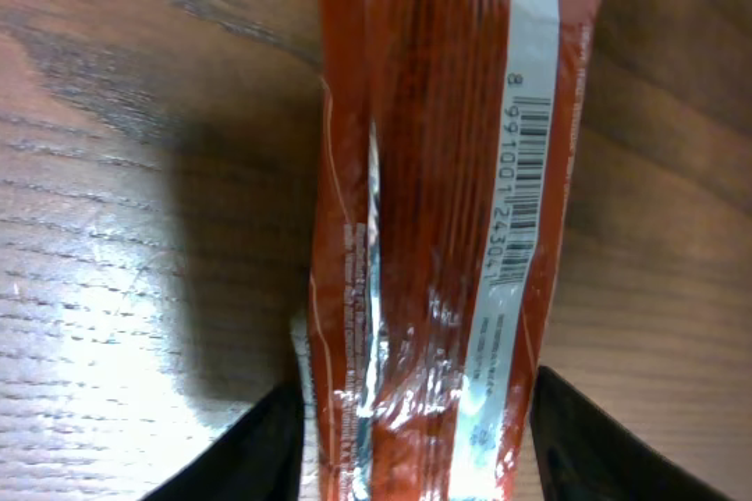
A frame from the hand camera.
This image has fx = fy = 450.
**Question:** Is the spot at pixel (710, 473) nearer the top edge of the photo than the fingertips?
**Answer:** No.

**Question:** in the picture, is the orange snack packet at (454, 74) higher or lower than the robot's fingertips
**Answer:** Higher.

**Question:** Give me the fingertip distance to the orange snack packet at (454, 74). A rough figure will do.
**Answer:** About 7 cm.

